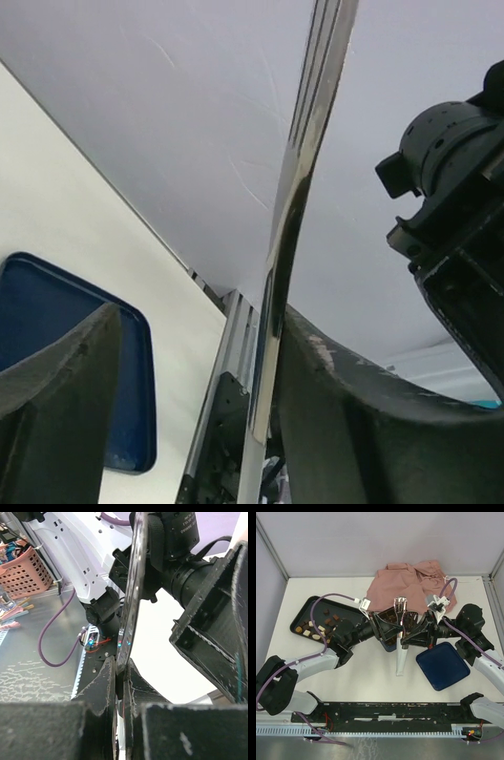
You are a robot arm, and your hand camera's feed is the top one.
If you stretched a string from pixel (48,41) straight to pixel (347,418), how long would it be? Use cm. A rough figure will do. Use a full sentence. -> The segment joining pixel (48,41) and pixel (347,418) has a length of 73 cm.
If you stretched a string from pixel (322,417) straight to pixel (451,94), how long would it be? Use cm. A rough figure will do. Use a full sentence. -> The segment joining pixel (322,417) and pixel (451,94) has a length of 65 cm.
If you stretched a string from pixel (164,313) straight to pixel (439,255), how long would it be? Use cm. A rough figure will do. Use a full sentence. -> The segment joining pixel (164,313) and pixel (439,255) has a length of 43 cm.
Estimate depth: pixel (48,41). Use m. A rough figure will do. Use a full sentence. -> Pixel (48,41) sits 0.64 m from the camera.
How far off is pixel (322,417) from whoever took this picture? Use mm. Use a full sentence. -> Pixel (322,417) lies at roughly 91 mm from the camera.
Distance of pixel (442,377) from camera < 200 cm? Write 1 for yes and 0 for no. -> 1
